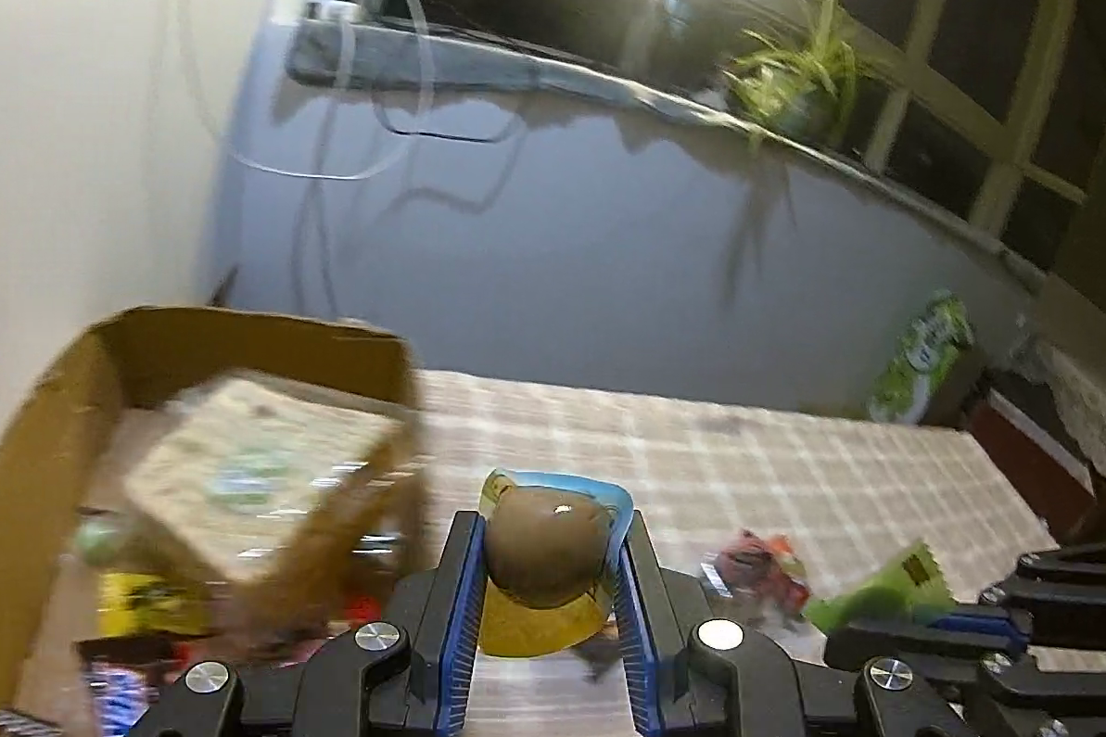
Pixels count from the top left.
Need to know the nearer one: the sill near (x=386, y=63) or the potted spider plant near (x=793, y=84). The sill
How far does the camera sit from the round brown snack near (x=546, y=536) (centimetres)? About 10.5 centimetres
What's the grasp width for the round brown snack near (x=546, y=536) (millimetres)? About 24 millimetres
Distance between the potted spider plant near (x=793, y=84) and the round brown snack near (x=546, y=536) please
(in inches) About 30.2 inches
